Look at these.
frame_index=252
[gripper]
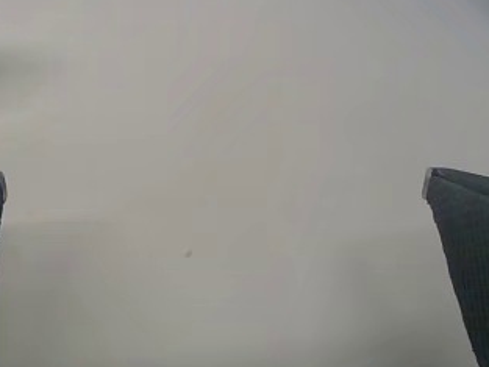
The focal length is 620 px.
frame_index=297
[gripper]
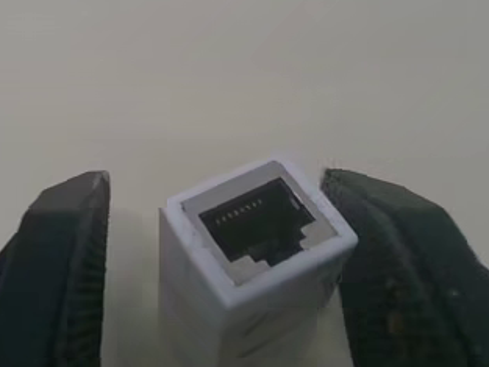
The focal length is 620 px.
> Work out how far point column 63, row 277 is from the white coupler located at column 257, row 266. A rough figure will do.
24 mm.
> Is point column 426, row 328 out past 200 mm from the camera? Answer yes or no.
No.
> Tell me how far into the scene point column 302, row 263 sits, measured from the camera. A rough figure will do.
81 mm.
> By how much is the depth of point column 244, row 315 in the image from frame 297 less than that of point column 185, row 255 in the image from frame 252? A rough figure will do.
47 mm.
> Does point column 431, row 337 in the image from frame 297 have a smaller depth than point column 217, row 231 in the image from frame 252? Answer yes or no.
Yes.
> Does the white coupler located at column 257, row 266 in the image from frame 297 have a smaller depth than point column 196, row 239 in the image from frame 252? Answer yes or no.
Yes.
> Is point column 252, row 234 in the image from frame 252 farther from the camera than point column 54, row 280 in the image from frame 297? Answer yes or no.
Yes.
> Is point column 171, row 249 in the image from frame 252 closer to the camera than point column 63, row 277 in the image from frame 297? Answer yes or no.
No.
